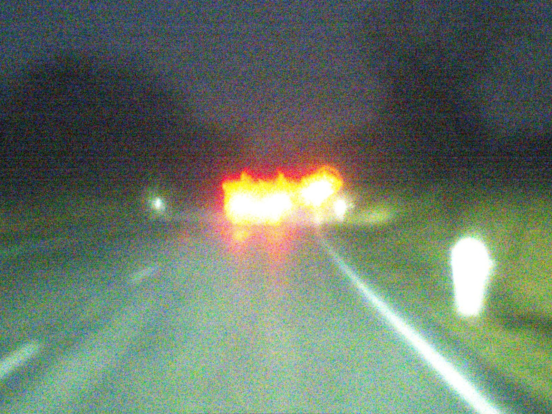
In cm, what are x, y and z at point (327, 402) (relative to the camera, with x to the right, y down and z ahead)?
(36, 137, 832)

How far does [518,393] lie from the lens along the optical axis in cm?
887

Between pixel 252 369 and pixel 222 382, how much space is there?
0.71m

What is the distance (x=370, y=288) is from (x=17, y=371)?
924 cm

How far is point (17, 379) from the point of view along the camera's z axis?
9.24 meters

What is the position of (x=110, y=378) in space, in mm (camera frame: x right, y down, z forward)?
(-1307, 1350, 9365)

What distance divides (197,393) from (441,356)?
2.98 metres

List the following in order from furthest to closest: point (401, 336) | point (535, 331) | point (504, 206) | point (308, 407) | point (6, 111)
point (6, 111) > point (504, 206) > point (535, 331) > point (401, 336) > point (308, 407)

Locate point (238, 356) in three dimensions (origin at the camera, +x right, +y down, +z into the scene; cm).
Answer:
(-34, 134, 1064)

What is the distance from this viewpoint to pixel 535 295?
18.5 metres

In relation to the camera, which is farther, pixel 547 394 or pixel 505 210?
pixel 505 210

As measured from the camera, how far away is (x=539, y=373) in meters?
9.69

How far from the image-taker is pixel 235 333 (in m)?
12.4

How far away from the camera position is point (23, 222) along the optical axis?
41.6m

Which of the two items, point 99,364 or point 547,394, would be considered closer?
point 547,394

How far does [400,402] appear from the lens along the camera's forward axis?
8.56 meters

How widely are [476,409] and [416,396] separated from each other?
0.60 meters

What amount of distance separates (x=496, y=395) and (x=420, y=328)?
13.5ft

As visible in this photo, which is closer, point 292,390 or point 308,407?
point 308,407

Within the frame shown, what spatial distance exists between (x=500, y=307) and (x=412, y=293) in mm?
1742

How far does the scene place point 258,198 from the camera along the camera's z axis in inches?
1695

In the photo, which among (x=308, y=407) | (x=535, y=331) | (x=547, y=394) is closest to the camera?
(x=308, y=407)

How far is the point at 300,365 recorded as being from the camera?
10223 mm
